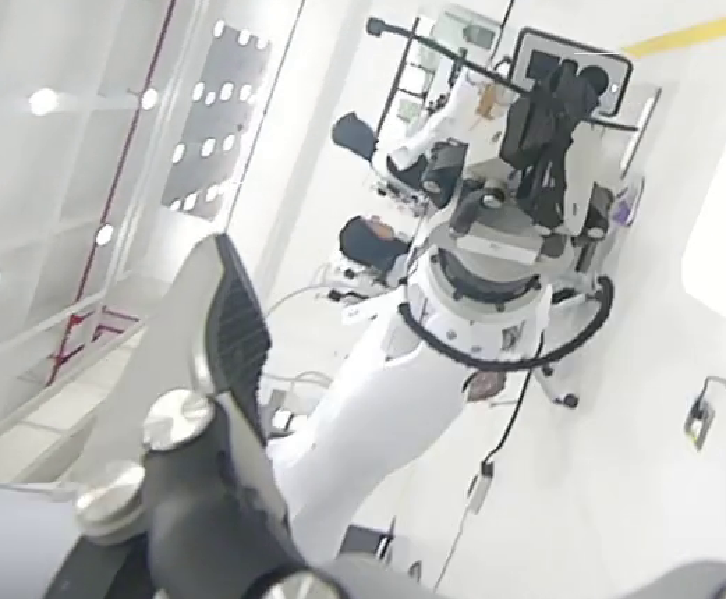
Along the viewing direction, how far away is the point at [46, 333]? 751 centimeters
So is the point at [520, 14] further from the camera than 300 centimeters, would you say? yep
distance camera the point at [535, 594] 260 centimeters
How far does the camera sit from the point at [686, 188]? 215 centimeters
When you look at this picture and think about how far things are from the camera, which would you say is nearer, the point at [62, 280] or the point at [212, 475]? the point at [212, 475]
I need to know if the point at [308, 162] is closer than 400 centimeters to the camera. nope
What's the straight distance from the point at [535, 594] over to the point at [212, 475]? 284 centimeters
